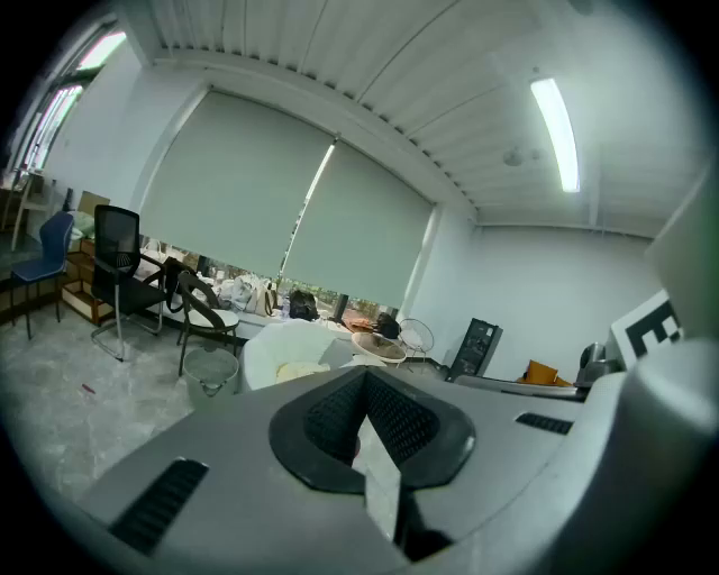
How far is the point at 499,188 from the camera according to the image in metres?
1.80

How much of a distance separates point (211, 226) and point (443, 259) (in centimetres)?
296.9

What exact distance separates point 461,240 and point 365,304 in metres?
1.95

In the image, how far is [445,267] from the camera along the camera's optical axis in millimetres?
2520

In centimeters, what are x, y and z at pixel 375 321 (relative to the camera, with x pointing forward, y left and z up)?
(255.1, -21.7, -54.2)

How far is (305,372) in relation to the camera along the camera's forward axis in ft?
3.69

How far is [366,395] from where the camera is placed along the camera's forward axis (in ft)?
0.33

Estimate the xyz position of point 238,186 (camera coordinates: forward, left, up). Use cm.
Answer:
(131.9, 121.5, 98.7)

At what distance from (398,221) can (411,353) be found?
1.98m

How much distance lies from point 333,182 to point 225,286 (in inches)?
61.61

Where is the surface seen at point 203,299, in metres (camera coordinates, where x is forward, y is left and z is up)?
(1.203, 1.422, -0.117)

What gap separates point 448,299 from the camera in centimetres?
273.6

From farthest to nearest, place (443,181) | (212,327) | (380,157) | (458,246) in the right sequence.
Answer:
(458,246) > (443,181) > (380,157) > (212,327)

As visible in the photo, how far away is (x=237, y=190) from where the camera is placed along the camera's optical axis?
1.32m

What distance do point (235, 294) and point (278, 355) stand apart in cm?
69.5

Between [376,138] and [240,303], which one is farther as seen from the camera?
[376,138]

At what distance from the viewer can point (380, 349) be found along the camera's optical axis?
2.06 metres

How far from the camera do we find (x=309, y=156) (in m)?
1.55

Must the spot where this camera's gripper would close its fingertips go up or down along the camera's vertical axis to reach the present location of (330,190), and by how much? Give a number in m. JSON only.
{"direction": "up", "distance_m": 1.133}

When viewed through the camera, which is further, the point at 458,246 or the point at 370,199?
the point at 458,246

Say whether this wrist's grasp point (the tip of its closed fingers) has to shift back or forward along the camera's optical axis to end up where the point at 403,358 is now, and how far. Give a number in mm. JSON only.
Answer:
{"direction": "forward", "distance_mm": 1436}

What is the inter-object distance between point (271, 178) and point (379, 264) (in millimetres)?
1607

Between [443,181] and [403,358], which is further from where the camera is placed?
[443,181]

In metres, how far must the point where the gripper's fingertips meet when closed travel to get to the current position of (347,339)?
1.99

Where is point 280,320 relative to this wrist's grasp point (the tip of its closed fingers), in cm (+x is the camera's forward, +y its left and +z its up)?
(147.8, 82.2, -29.1)

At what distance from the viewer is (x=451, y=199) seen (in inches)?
87.27

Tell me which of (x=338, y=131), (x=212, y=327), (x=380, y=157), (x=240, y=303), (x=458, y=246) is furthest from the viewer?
(x=458, y=246)
